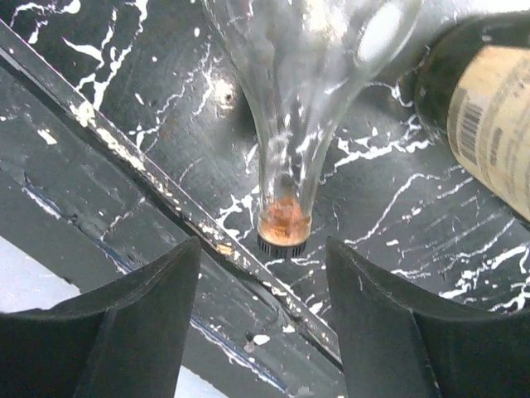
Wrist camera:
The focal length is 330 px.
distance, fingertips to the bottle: 10.8 cm
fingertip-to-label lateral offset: right: 8.2 cm
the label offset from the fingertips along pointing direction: 1.6 cm
